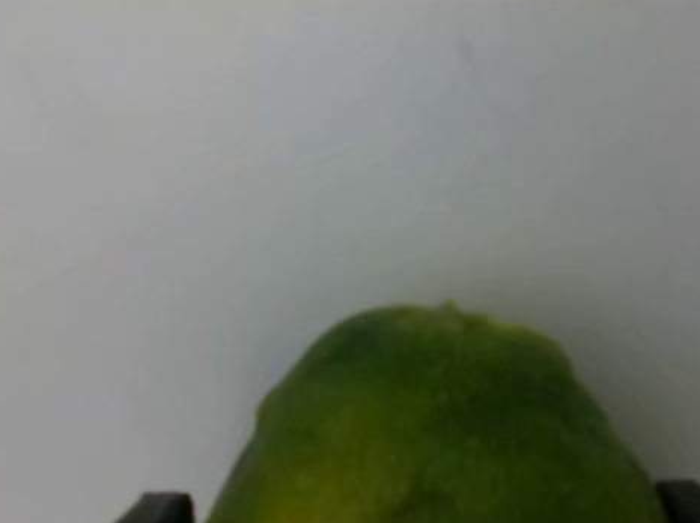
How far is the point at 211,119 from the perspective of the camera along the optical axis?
13.6 centimetres

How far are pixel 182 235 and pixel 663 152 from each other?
0.236 ft

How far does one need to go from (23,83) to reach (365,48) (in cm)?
5.1

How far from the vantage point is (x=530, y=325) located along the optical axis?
0.451ft

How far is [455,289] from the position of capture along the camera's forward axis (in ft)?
0.45

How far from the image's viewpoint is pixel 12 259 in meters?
0.14

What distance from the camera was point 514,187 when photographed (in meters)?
0.13

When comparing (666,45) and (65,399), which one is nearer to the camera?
(666,45)

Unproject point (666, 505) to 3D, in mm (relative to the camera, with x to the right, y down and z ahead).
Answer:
(40, 31, 112)

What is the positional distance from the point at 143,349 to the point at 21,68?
45 mm

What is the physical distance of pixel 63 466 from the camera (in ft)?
0.50

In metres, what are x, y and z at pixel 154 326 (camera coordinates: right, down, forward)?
(-0.031, 0.010, 0.144)

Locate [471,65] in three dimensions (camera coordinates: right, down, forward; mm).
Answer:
(17, -28, 130)

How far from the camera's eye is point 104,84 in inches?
5.40

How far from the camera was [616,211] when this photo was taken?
13.2 centimetres

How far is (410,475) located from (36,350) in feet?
0.27

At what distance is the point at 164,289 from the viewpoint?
0.14 meters

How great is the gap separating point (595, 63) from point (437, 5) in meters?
0.02

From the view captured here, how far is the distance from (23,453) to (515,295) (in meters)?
0.08
